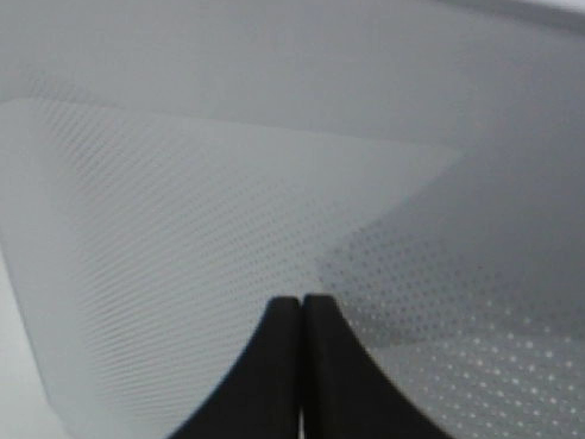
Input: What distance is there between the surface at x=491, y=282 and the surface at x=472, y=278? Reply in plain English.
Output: The segment joining the surface at x=491, y=282 and the surface at x=472, y=278 has a length of 0.4 cm.
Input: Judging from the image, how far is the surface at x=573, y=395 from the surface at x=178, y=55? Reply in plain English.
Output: The surface at x=178, y=55 lies at a distance from the surface at x=573, y=395 of about 10.7 cm.
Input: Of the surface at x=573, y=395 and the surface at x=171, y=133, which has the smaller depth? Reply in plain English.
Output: Measured from the camera, the closer of the surface at x=573, y=395 and the surface at x=171, y=133 is the surface at x=573, y=395.
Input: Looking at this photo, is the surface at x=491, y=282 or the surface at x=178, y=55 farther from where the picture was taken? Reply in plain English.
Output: Ranking the surface at x=491, y=282 and the surface at x=178, y=55 by depth, the farther comes out as the surface at x=178, y=55.
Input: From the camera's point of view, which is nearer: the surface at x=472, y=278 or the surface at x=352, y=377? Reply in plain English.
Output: Looking at the surface at x=472, y=278 and the surface at x=352, y=377, the camera sits closer to the surface at x=352, y=377.
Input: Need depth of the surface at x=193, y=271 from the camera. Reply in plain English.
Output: The range from the camera to the surface at x=193, y=271 is 16.8 cm.
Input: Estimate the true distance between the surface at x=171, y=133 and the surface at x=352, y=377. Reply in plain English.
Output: The distance separating the surface at x=171, y=133 and the surface at x=352, y=377 is roughly 8.5 cm.
